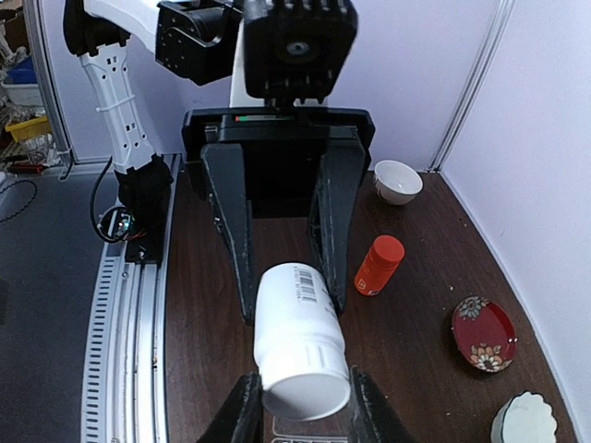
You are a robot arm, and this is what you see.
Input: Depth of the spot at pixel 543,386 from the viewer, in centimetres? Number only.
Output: 42.3
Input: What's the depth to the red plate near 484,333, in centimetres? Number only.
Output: 49.0
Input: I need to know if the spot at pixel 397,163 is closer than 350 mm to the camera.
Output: No
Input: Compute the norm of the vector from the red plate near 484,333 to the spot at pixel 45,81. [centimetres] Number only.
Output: 101.8
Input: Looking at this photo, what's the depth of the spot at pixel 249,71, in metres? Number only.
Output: 0.099
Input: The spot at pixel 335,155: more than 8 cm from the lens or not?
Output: Yes
